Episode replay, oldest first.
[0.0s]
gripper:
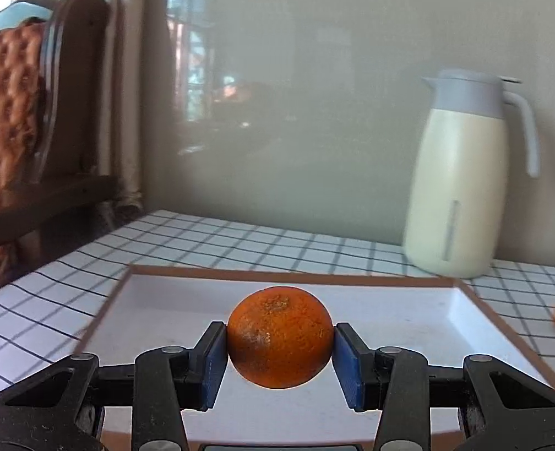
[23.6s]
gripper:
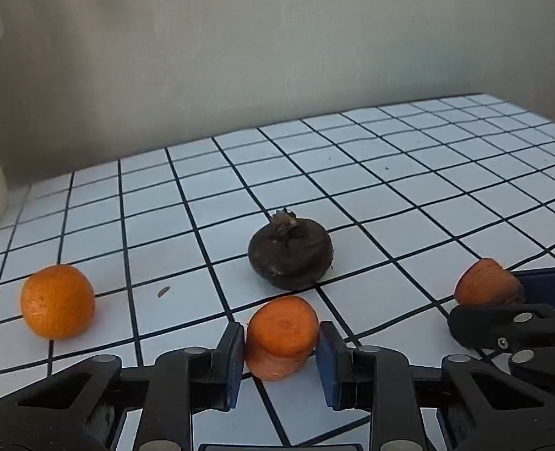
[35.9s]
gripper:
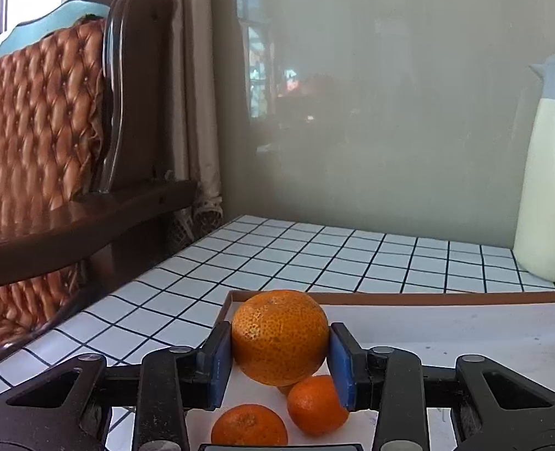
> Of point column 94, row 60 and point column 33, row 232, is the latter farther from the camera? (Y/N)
N
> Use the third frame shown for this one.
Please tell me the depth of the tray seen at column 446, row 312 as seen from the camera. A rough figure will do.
The camera is 0.32 m from the tray seen at column 446, row 312.
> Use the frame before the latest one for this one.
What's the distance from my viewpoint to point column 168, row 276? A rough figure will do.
It's roughly 0.23 m from the lens.
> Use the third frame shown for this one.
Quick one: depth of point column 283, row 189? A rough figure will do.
It's about 0.69 m away.
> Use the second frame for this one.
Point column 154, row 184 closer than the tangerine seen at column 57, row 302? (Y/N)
N
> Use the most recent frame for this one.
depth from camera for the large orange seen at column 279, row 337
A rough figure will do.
Estimated at 0.13 m.
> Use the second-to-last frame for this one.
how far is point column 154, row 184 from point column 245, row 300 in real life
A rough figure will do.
About 0.16 m, straight-line.
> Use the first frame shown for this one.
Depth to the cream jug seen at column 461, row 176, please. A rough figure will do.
Maybe 0.48 m.
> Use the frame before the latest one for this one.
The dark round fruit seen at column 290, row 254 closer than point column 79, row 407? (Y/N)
N
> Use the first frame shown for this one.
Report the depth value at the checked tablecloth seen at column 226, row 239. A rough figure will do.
Roughly 0.61 m.
